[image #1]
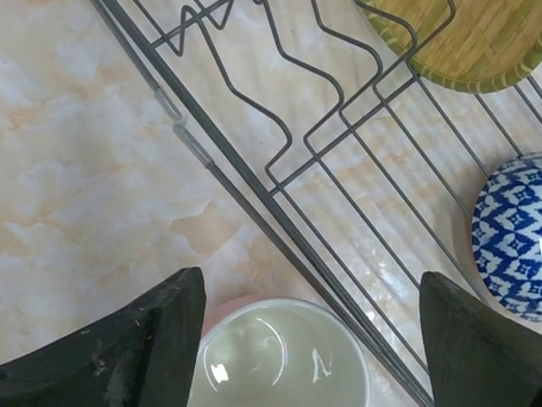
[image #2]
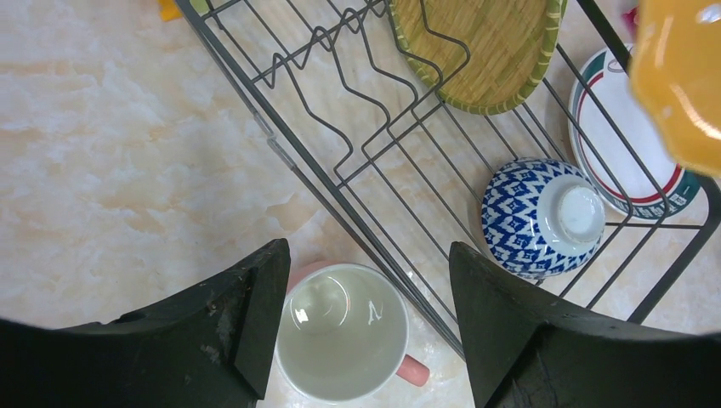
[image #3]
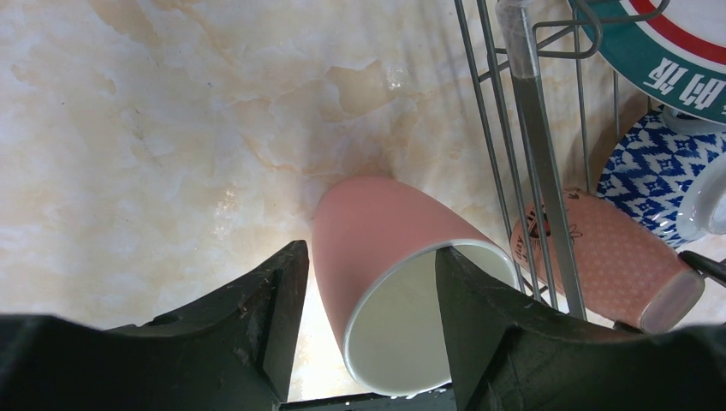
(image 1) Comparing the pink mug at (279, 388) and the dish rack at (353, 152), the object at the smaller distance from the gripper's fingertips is the pink mug.
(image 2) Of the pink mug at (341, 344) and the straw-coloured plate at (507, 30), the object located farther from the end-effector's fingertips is the straw-coloured plate.
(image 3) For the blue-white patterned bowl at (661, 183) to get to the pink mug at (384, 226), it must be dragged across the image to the left.
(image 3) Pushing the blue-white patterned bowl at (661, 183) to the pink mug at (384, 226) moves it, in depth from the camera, closer
